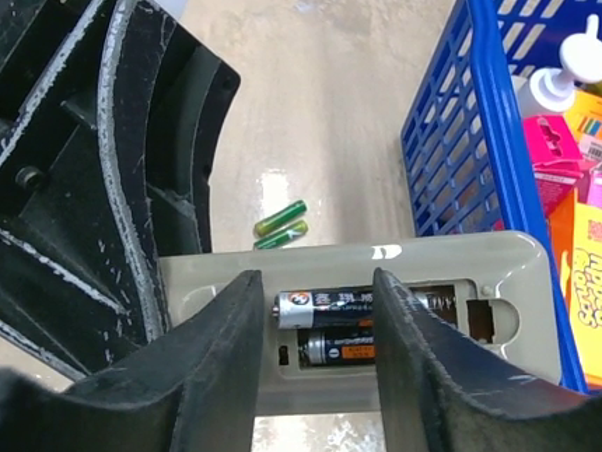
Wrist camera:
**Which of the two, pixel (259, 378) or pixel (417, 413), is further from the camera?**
pixel (259, 378)

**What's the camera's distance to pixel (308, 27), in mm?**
around 500 mm

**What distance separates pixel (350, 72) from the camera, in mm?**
around 492 mm

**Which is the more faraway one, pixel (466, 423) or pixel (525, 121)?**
pixel (525, 121)

